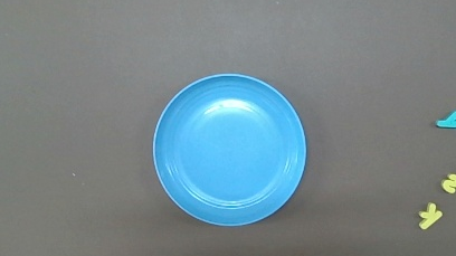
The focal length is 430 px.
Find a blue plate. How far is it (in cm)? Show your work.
Position in the image: (228, 141)
Edges: (153, 149), (305, 149)
Apparent span = 305 - 153 = 152 px
Actual span: about 19.6 cm
Distance = focal length * actual span / apparent span = 430 * 19.6 / 152 = 55.4 cm
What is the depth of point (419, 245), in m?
0.58
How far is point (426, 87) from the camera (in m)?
0.57
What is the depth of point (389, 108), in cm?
57.2
